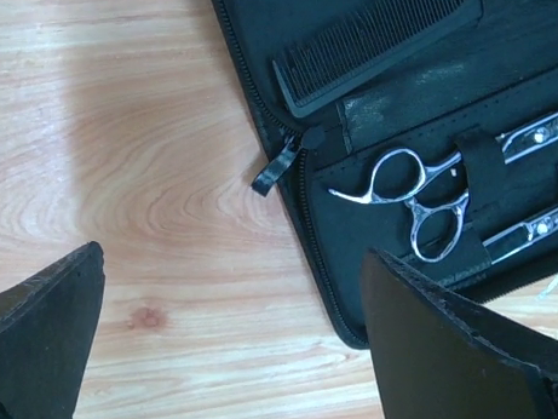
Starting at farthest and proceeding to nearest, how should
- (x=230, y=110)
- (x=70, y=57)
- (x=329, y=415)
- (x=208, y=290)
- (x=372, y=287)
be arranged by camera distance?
(x=329, y=415) → (x=208, y=290) → (x=230, y=110) → (x=70, y=57) → (x=372, y=287)

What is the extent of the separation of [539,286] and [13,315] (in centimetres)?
26.3

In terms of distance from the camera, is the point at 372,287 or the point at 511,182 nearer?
the point at 372,287

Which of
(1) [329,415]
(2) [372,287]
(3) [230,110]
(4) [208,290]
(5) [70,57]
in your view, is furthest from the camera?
(1) [329,415]

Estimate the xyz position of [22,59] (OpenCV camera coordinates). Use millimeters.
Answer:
(-98, -57, 190)

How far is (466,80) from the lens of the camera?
22.9cm

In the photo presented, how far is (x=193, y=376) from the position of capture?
24.7cm

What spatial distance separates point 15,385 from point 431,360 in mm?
75

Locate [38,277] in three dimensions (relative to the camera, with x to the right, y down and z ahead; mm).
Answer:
(-53, 15, 112)

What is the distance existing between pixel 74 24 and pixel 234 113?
71mm

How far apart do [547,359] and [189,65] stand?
6.60 inches

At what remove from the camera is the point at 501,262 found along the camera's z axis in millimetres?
256

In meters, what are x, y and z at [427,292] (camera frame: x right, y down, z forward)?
(0.030, 0.017, 0.111)

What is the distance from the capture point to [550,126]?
24.0 cm

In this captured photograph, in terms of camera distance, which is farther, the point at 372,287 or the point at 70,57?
the point at 70,57

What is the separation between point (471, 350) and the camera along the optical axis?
8.5 centimetres

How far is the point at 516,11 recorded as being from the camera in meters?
0.221

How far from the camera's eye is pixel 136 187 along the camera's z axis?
8.46 inches

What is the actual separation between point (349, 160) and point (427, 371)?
0.132m

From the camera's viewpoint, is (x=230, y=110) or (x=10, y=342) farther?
(x=230, y=110)

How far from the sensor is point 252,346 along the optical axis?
25.0 centimetres

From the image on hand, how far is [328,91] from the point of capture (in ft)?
0.680

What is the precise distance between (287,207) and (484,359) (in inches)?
6.06
